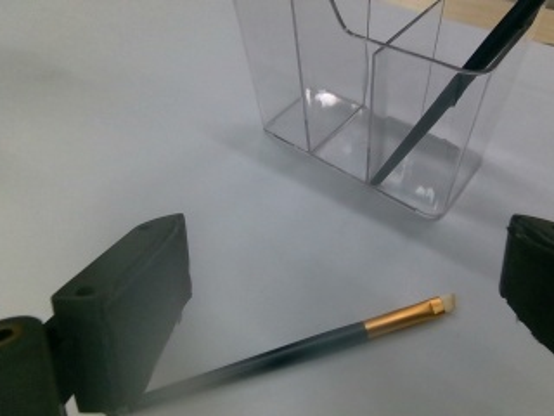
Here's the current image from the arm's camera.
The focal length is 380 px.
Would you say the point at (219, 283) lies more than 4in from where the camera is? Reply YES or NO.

YES

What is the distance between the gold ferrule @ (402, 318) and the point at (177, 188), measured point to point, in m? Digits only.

0.145

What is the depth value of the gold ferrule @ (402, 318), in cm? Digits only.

15.3

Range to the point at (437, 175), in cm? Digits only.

16.4

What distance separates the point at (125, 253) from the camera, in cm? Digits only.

6.7

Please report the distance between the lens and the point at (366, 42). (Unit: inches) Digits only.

5.5

